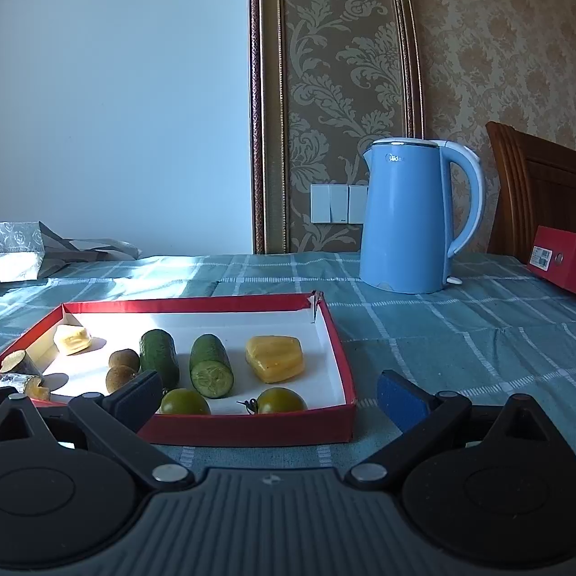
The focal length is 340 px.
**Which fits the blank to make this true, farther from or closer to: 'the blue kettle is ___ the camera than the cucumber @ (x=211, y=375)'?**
farther from

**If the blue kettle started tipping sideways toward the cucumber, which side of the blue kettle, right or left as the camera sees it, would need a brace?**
left

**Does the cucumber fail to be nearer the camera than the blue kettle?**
no

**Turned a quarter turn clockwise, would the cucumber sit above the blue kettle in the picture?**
yes

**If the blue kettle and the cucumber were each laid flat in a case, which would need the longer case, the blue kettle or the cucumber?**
the blue kettle

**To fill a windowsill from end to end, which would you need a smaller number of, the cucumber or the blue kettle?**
the blue kettle

